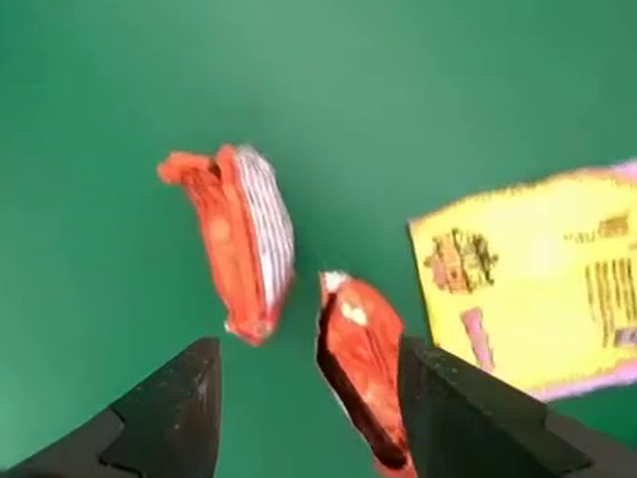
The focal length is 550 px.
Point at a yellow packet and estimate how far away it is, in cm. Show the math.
Pixel: (536, 272)
Edges: (525, 185), (564, 395)
Span in the image = √((564 − 525)² + (395 − 185)²) = 214 px
Real span ≈ 7.6 cm
Distance from the camera = focal length × real span ÷ span in the image = 550 × 7.6 ÷ 214 = 19.5 cm
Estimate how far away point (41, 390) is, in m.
0.212
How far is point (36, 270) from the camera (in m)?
0.208
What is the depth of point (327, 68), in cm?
19.2
